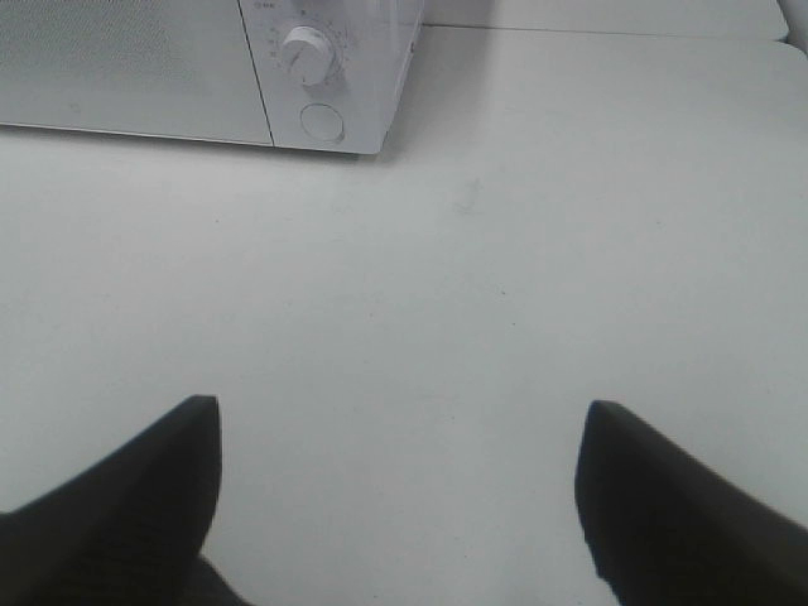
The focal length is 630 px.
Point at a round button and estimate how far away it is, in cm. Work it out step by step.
Position in the image: (321, 120)
Edges: (302, 123), (342, 123)
Apparent size = 342 − 302 = 40 px
True size ≈ 3.3 cm
Depth = focal length × true size / apparent size = 630 × 3.3 / 40 = 52.0 cm
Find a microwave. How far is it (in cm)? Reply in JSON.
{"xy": [304, 75], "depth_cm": 45.3}
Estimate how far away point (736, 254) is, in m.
0.458
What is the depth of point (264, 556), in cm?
33.9
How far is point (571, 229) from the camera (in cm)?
48.0
